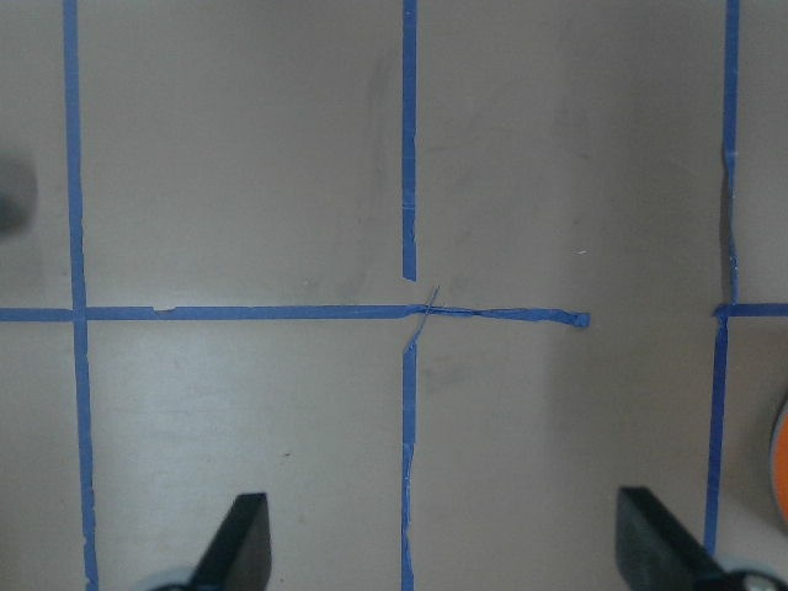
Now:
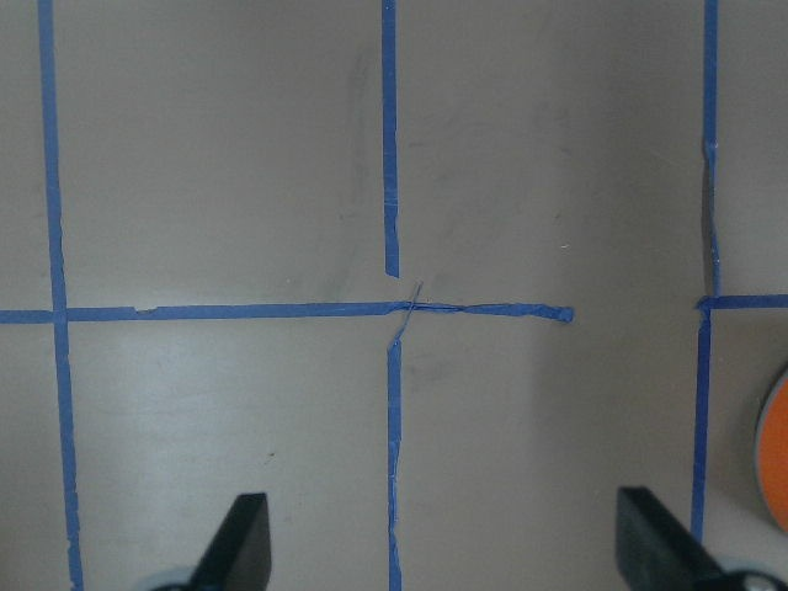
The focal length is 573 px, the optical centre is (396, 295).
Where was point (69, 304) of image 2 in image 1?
[89, 303]
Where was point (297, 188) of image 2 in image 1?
[316, 191]
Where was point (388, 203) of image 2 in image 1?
[406, 207]
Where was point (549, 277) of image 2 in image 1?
[566, 283]
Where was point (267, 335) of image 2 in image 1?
[284, 336]
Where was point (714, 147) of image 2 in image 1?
[734, 154]
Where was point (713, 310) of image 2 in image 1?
[730, 318]
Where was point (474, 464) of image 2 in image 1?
[488, 468]
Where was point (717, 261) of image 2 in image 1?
[734, 269]
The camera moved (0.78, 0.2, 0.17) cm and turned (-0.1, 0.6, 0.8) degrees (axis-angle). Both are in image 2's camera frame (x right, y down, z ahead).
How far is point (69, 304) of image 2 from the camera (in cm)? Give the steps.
Same point in image 1: (89, 303)
Lens distortion: small
Corrected for the turn = (89, 303) rotated by (0.1, -0.6, -0.8) degrees = (81, 306)
Parallax in x = 81 − 69 = 12 px
Pixels from centre = 81 − 396 = -315 px
Depth = (focal length × move right − pixels from centre × move ahead) / parallax = (573 × 0.78 − (-315) × 0.17) / 12 = (446.94 − (-53.55)) / 12 = 500.49 / 12 = 41.7 cm
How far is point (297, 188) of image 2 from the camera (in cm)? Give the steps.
Same point in image 1: (316, 191)
Lens distortion: small
Corrected for the turn = (316, 191) rotated by (0.1, -0.6, -0.8) degrees = (308, 191)
Parallax in x = 308 − 297 = 11 px
Pixels from centre = 308 − 396 = -88 px
Depth = (focal length × move right − pixels from centre × move ahead) / parallax = (573 × 0.78 − (-88) × 0.17) / 11 = (446.94 − (-14.96)) / 11 = 461.9 / 11 = 42.0 cm
